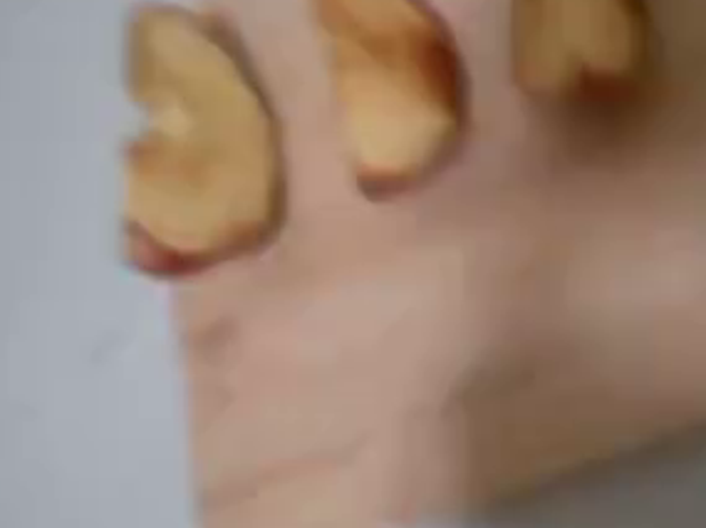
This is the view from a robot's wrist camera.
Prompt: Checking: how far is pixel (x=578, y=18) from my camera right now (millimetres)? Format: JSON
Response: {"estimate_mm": 174}

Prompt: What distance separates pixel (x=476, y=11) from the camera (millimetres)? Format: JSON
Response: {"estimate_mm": 218}

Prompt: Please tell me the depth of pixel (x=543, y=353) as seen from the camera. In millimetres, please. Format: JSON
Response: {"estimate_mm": 178}

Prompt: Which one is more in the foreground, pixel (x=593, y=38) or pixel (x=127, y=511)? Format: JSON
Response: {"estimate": "pixel (x=593, y=38)"}

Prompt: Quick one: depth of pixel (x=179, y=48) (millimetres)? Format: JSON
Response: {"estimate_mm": 250}

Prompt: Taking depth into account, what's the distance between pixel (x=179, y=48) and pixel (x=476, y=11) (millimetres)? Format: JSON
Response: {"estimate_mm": 85}

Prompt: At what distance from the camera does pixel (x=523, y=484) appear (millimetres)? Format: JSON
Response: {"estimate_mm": 173}

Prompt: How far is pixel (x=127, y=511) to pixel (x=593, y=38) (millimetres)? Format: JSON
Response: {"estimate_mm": 172}

